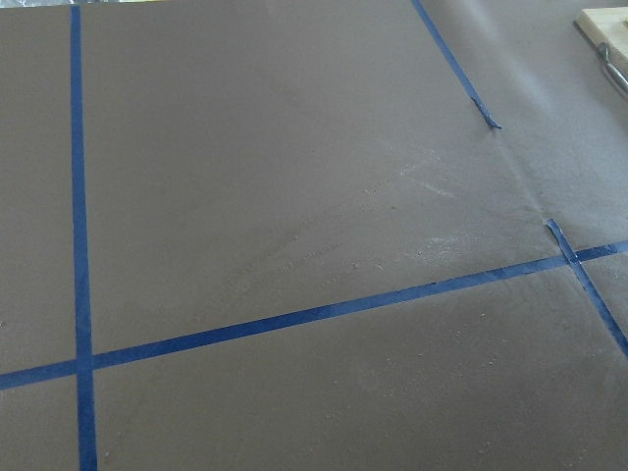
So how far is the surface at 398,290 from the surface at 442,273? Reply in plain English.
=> Around 4.3 centimetres.
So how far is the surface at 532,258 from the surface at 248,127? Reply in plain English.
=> Around 28.5 centimetres.
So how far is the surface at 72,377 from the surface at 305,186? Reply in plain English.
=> Around 23.2 centimetres.
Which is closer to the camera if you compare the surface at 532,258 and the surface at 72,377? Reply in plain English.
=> The surface at 72,377, it seems.
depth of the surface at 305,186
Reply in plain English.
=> It's roughly 40.9 centimetres from the lens.
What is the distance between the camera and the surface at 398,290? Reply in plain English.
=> Roughly 36.8 centimetres from the viewpoint.
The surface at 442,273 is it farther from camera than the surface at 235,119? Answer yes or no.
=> No
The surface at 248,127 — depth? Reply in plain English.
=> The surface at 248,127 sits about 43.6 centimetres away.
